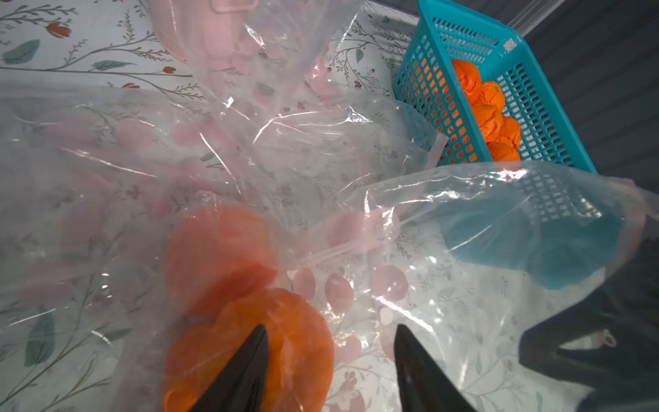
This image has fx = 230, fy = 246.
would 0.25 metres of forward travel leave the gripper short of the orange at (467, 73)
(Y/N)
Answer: Y
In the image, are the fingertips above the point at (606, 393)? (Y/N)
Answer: Y
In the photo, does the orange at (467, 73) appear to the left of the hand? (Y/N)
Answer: N
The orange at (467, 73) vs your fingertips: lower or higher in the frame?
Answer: higher
